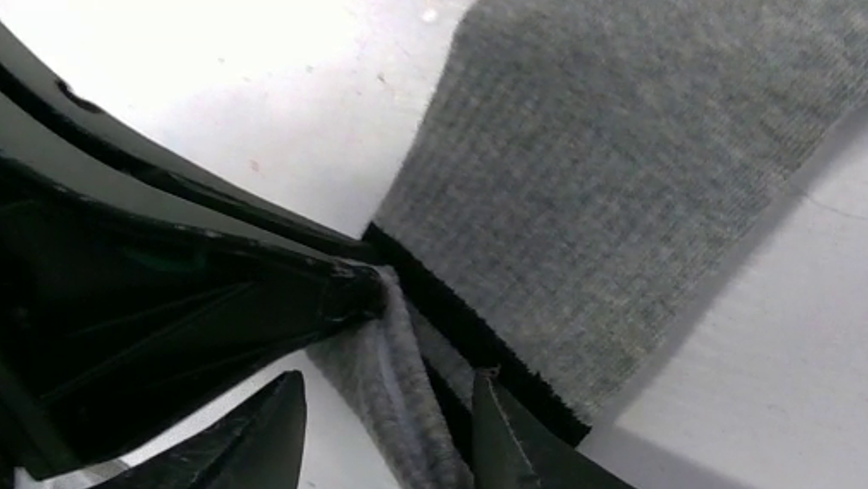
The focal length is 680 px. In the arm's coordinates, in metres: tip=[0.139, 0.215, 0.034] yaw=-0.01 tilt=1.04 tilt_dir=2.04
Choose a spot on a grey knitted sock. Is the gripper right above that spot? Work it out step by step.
Grey knitted sock: pixel (661, 55)
Where the gripper would land: (423, 387)
Gap right in the picture ≈ 0.049 m
Gap up in the picture ≈ 0.073 m
Picture right, in the arm's axes = (cos(yaw), sin(yaw)) = (cos(-0.01), sin(-0.01)) = (1.000, -0.010)
Picture up, in the arm's axes = (-sin(yaw), cos(yaw)) = (0.010, 1.000)
Move = gap right × picture right + gap up × picture up = 0.049 × (1.000, -0.010) + 0.073 × (0.010, 1.000) = (0.050, 0.073) m
Target = tip + move = (0.139, 0.215) + (0.050, 0.073) = (0.189, 0.288) m
Length of the move = √(0.050² + 0.073²) = 0.088 m
Lined up (within 0.02 m)? 0.088 ≥ 0.02, so no
